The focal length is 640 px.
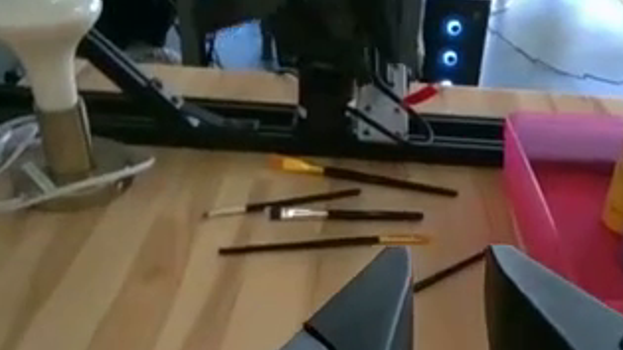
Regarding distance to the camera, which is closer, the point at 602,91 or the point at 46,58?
the point at 46,58

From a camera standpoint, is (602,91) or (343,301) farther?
(602,91)

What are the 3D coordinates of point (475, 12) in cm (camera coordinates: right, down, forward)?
(58.4, -57.5, 221.6)

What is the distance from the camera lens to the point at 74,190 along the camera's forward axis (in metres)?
0.564

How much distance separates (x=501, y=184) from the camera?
1.968 feet

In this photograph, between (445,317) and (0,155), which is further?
(0,155)

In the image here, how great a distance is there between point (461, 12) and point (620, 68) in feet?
3.559

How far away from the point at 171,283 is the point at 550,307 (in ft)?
1.448

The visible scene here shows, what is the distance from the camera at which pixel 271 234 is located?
54.0 cm

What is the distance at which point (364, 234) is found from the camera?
1.775ft

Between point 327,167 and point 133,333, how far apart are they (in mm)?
247

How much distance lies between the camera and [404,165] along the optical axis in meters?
0.632

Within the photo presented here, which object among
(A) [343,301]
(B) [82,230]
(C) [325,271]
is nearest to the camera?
(A) [343,301]

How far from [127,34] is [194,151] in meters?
1.336

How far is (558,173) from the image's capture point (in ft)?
2.009

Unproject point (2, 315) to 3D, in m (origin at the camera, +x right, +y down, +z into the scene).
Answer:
(-0.207, 0.095, 0.468)

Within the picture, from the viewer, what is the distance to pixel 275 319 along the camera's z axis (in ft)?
1.508

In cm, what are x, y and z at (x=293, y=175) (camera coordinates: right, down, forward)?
(-1.4, 0.0, 61.5)

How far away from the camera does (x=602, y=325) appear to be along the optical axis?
2.82 inches

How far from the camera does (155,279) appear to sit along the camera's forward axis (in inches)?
19.53

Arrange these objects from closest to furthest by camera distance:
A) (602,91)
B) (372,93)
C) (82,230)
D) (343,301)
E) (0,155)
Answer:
(343,301), (82,230), (0,155), (372,93), (602,91)

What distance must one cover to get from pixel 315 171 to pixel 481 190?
0.519 ft
